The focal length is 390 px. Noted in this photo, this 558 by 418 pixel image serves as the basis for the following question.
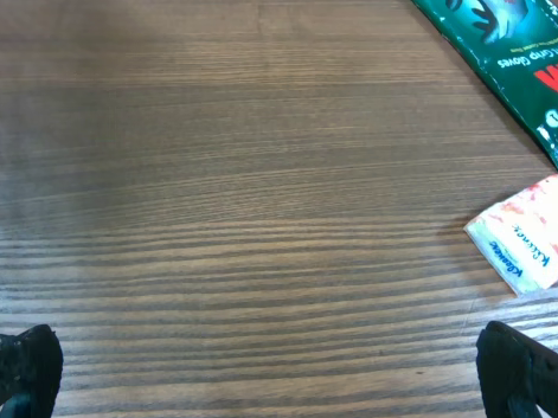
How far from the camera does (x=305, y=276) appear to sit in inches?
9.07

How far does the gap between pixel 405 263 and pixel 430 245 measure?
0.02 metres

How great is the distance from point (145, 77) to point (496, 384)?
291mm

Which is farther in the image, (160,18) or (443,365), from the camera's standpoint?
(160,18)

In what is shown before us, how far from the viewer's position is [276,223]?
9.64 inches

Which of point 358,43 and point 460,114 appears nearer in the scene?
point 460,114

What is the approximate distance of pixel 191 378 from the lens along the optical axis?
196 millimetres

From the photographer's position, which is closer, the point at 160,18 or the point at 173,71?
the point at 173,71

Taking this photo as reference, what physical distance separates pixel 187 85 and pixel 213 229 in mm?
123

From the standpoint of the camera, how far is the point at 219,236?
23.6 centimetres

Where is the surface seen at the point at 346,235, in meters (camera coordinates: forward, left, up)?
(0.247, -0.043, -0.017)

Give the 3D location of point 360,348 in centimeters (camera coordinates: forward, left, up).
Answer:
(21.4, -4.6, -7.8)

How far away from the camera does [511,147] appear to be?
0.30m

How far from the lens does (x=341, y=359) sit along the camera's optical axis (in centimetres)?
21.0

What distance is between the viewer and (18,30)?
30.0 cm

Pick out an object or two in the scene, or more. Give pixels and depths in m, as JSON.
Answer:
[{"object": "green packet", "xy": [525, 66], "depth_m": 0.335}, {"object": "small tissue pack", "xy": [540, 236], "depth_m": 0.233}]

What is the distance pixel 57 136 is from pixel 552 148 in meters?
0.36

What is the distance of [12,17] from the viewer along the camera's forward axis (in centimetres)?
30.5
